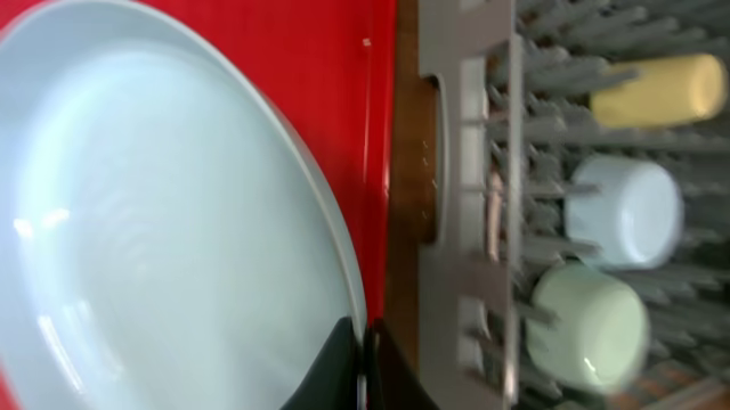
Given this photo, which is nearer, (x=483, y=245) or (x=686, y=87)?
(x=483, y=245)

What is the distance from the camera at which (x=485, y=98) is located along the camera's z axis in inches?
10.86

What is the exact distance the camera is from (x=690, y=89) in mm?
320

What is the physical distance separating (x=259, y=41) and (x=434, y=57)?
141 millimetres

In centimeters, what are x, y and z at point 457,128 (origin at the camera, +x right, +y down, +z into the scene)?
(7.2, -6.1, 29.0)

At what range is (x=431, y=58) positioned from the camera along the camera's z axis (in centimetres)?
31.1

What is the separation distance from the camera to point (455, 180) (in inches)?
11.56

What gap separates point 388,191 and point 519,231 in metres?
0.113

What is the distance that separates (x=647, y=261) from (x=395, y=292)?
23.6 cm

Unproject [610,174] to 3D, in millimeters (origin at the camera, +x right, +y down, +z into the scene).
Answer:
(222, -28, 332)

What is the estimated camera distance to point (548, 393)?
0.360m

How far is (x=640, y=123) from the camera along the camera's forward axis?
1.200 ft

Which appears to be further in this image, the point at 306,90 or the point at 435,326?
the point at 435,326

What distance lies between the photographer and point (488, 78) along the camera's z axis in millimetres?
282

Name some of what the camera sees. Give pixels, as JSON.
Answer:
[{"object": "plate", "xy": [149, 228]}]

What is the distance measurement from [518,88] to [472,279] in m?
0.141

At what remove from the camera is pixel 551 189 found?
0.349 m
